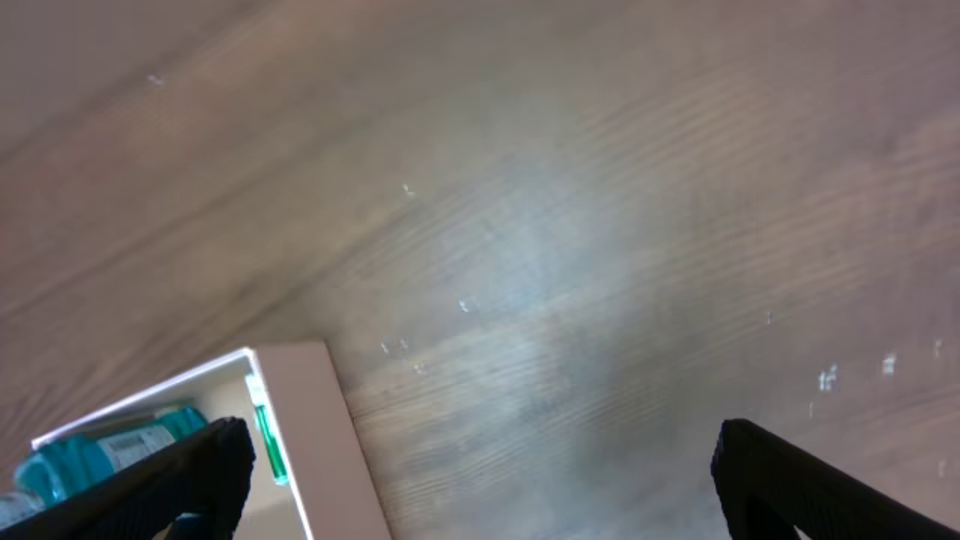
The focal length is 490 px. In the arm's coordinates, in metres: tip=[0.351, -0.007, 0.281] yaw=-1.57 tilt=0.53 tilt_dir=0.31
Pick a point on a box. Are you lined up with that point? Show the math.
Box: at (324, 507)
Going straight down, the gripper lands at: (543, 339)
Offset right in the picture: about -0.140 m
Offset up in the picture: about -0.108 m
Picture right, in the arm's axes = (cos(yaw), sin(yaw)) = (cos(-1.57), sin(-1.57)) = (0.001, -1.000)
Picture up, in the arm's axes = (-sin(yaw), cos(yaw)) = (1.000, 0.001)
Move = offset right * picture right + offset up * picture up = -0.140 * (0.001, -1.000) + (-0.108) * (1.000, 0.001) = (-0.108, 0.140) m
New position = tip + move = (0.351, -0.007) + (-0.108, 0.140) = (0.243, 0.133) m
Distance to move = sqrt((-0.108)^2 + 0.140^2) = 0.177 m
Lined up (within 0.02 m)? 0.177 >= 0.02, so no
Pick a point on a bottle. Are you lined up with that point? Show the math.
Bottle: at (75, 462)
Going straight down, the gripper lands at: (543, 339)
Offset right in the picture: about -0.298 m
Offset up in the picture: about -0.078 m
Picture right, in the arm's axes = (cos(yaw), sin(yaw)) = (cos(-1.57), sin(-1.57)) = (0.001, -1.000)
Picture up, in the arm's axes = (-sin(yaw), cos(yaw)) = (1.000, 0.001)
Move = offset right * picture right + offset up * picture up = -0.298 * (0.001, -1.000) + (-0.078) * (1.000, 0.001) = (-0.078, 0.298) m
New position = tip + move = (0.351, -0.007) + (-0.078, 0.298) = (0.273, 0.291) m
Distance to move = sqrt((-0.078)^2 + 0.298^2) = 0.308 m
Lined up (within 0.02 m)? 0.308 >= 0.02, so no
